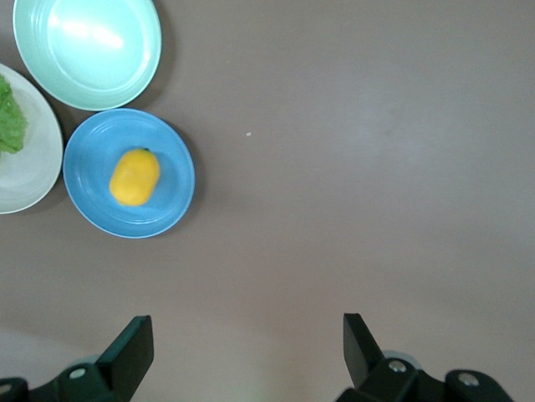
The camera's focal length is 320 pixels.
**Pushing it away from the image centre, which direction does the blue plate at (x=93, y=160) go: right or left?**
Left.

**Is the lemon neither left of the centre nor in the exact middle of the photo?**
No.

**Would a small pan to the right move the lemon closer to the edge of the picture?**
Yes.

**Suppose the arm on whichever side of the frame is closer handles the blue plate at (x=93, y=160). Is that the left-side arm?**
Yes.

